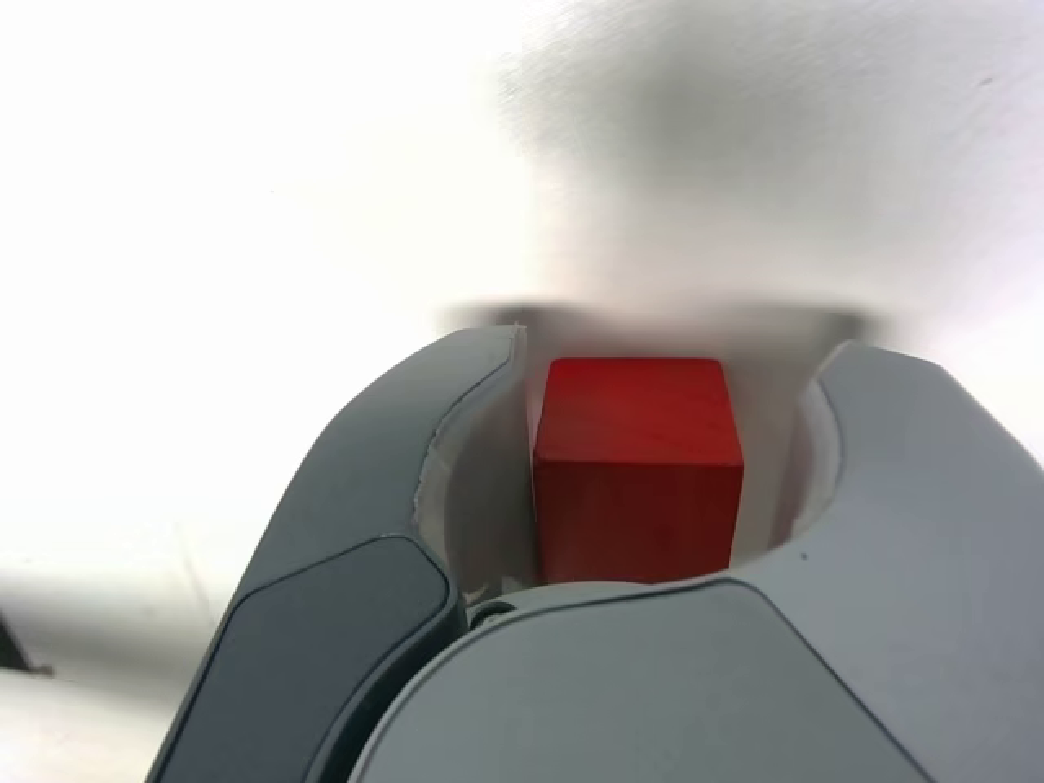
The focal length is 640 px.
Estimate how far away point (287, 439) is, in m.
0.182
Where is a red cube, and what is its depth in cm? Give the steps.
Pixel: (638, 473)
Edge pixels: (534, 469), (743, 469)
Span in pixels = 743 - 534 = 209 px
Physical span: about 3.7 cm
Depth = focal length * physical span / span in pixels = 640 * 3.7 / 209 = 11.3 cm
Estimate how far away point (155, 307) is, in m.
0.163
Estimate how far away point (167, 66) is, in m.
0.130
